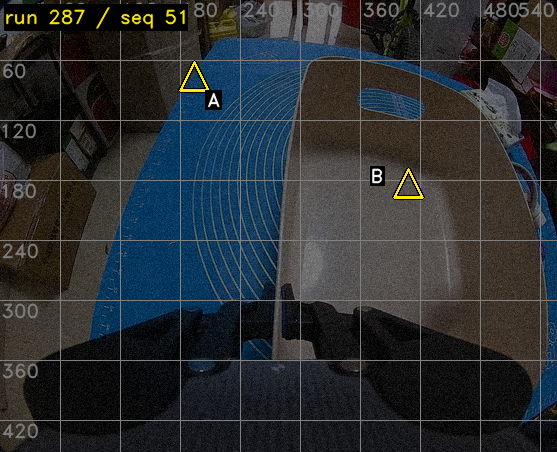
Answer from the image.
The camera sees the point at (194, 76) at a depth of 37.4 cm.
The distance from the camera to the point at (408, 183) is 28.4 cm.
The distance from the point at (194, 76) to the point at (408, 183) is 37.3 cm.
